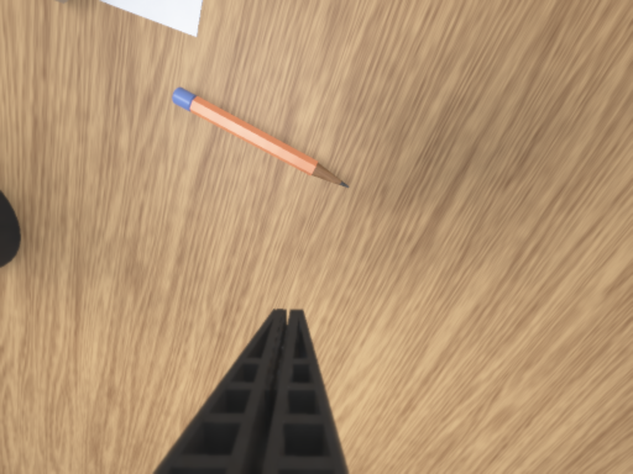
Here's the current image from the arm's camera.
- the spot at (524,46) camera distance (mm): 173
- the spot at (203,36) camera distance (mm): 182
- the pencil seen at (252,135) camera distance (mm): 192
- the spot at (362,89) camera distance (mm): 187
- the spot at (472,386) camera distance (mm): 267
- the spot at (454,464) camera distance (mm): 305
